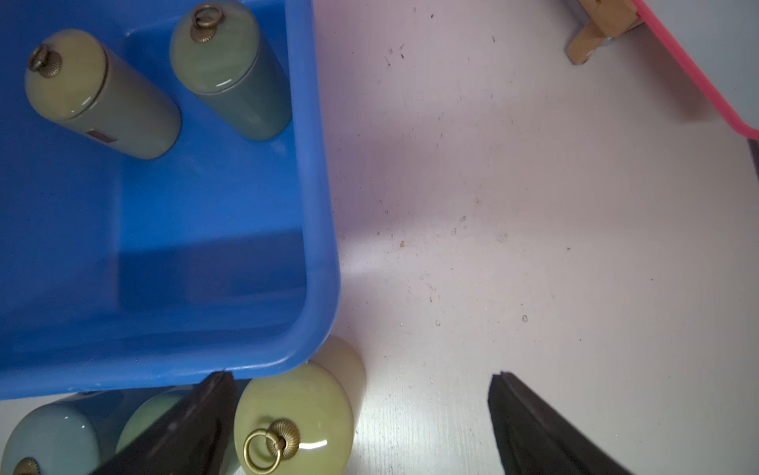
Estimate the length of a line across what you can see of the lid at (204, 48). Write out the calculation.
Physical size ≈ 7.8 cm
Endpoints: (170, 55), (259, 37)
Size in pixels = √((259 - 170)² + (55 - 37)²) = 91 px
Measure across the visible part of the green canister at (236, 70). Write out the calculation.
Physical size ≈ 7.6 cm
Endpoints: (194, 93), (272, 51)
Size in pixels = √((272 - 194)² + (93 - 51)²) = 89 px
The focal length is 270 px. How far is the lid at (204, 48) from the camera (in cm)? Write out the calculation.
Depth = focal length × physical size / size in pixels = 270 × 7.8 / 91 = 23.1 cm
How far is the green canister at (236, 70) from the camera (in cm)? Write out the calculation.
Depth = focal length × physical size / size in pixels = 270 × 7.6 / 89 = 23.1 cm
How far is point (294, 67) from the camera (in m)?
0.17
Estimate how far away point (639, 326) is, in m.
0.23
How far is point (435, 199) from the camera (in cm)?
26.9
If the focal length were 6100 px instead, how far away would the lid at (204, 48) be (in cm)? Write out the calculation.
Depth = focal length × physical size / size in pixels = 6100 × 7.8 / 91 = 522.9 cm
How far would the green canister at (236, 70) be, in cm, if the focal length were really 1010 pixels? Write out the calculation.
Depth = focal length × physical size / size in pixels = 1010 × 7.6 / 89 = 86.2 cm
